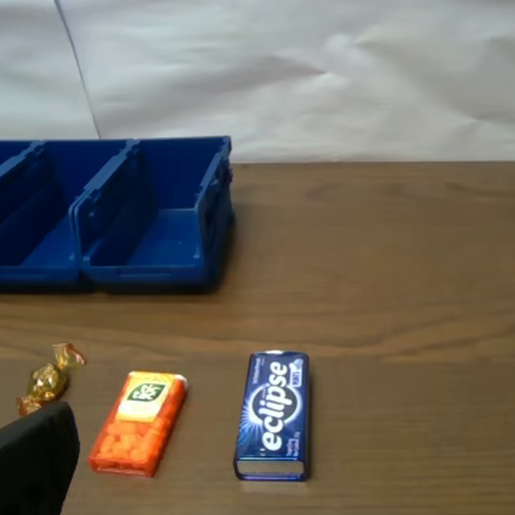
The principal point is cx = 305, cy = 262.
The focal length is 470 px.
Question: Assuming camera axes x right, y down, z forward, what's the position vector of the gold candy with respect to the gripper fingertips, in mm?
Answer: (-170, 48, 208)

